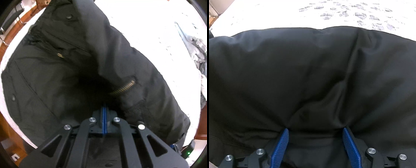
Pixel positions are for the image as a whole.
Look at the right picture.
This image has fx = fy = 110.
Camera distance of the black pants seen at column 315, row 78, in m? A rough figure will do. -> 0.10 meters
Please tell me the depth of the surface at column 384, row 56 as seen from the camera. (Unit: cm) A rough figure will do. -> 9 centimeters
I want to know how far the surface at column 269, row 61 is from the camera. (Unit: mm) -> 91 millimeters
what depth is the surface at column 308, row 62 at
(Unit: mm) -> 94 millimeters
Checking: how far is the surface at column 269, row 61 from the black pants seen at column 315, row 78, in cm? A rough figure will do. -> 4 centimeters
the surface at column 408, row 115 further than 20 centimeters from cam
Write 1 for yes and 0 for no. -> 0
